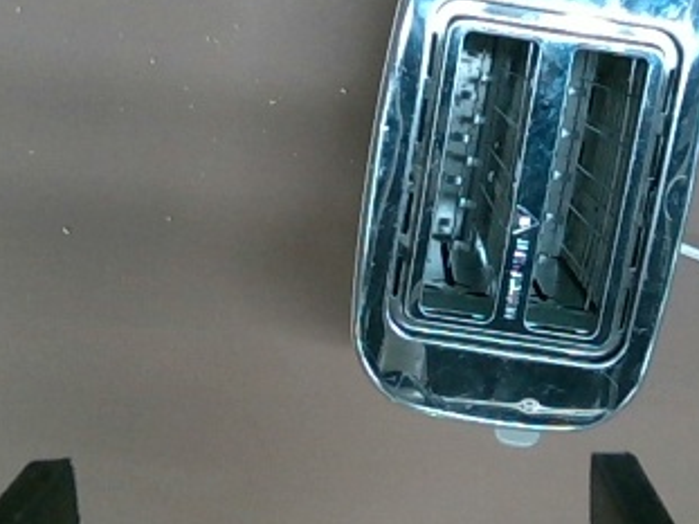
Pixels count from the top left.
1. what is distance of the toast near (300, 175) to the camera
Not in view
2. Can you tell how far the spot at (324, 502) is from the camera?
Approximately 0.67 m
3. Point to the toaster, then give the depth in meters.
(538, 196), 0.41 m
